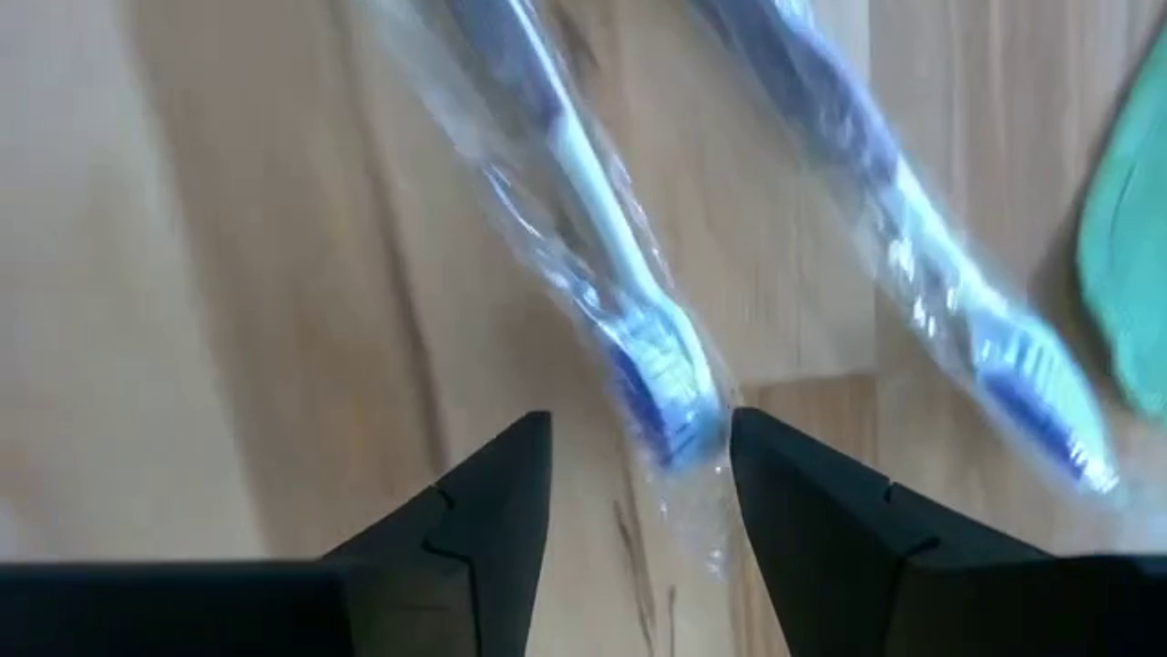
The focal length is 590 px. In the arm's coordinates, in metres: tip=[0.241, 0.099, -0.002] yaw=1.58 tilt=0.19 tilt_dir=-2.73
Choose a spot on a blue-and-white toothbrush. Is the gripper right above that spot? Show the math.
Blue-and-white toothbrush: at (662, 373)
Going straight down, the gripper lands at: (652, 428)
Gap right in the picture: about 0.001 m
Gap up in the picture: about 0.013 m
Picture right, in the arm's axes = (cos(yaw), sin(yaw)) = (cos(1.58), sin(1.58)) = (-0.009, 1.000)
Picture up, in the arm's axes = (-sin(yaw), cos(yaw)) = (-1.000, -0.009)
Move = gap right * picture right + gap up * picture up = 0.001 * (-0.009, 1.000) + 0.013 * (-1.000, -0.009) = (-0.013, 0.001) m
New position = tip + move = (0.241, 0.099) + (-0.013, 0.001) = (0.228, 0.100) m
Distance to move = sqrt((-0.013)^2 + 0.001^2) = 0.013 m
Lined up (within 0.02 m)? 0.013 < 0.02, so yes
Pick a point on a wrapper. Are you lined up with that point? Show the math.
Wrapper: at (471, 48)
Going straight down, the gripper lands at: (652, 428)
Gap right in the picture: about -0.031 m
Gap up in the picture: about 0.066 m
Picture right, in the arm's axes = (cos(yaw), sin(yaw)) = (cos(1.58), sin(1.58)) = (-0.009, 1.000)
Picture up, in the arm's axes = (-sin(yaw), cos(yaw)) = (-1.000, -0.009)
Move = gap right * picture right + gap up * picture up = -0.031 * (-0.009, 1.000) + 0.066 * (-1.000, -0.009) = (-0.066, -0.032) m
New position = tip + move = (0.241, 0.099) + (-0.066, -0.032) = (0.175, 0.067) m
Distance to move = sqrt((-0.066)^2 + (-0.032)^2) = 0.073 m
Lined up (within 0.02 m)? 0.073 >= 0.02, so no
